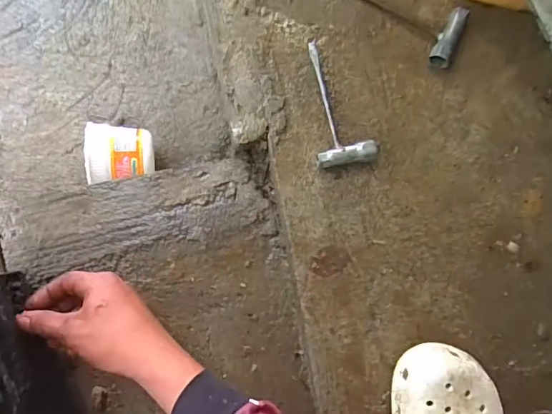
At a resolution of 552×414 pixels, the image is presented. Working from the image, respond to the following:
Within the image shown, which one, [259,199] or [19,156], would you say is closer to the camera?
[259,199]

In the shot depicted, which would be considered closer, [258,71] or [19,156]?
[258,71]

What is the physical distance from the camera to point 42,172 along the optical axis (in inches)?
25.10

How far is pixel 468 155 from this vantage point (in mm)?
514

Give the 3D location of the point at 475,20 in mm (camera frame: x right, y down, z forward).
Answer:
(233, -218, 526)

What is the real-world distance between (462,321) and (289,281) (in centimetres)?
19.7

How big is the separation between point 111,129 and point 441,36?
1.354ft

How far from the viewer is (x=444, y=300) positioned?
1.634 ft

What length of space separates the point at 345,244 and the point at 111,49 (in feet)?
1.479

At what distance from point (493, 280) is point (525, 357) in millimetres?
93

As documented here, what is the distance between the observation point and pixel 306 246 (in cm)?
48.2

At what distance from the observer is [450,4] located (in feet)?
1.720

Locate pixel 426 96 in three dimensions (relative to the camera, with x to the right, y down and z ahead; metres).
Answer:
(0.171, -0.126, 0.512)

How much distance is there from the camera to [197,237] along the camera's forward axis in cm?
50.8

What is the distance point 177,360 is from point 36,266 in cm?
22.6

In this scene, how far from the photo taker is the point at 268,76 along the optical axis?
0.490 m

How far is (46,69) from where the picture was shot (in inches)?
25.59

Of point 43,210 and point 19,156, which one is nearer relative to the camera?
point 43,210

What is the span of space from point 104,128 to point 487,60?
1.546 ft

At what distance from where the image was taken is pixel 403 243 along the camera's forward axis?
49.7cm

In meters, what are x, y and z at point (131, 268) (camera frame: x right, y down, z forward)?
(-0.161, 0.069, 0.500)
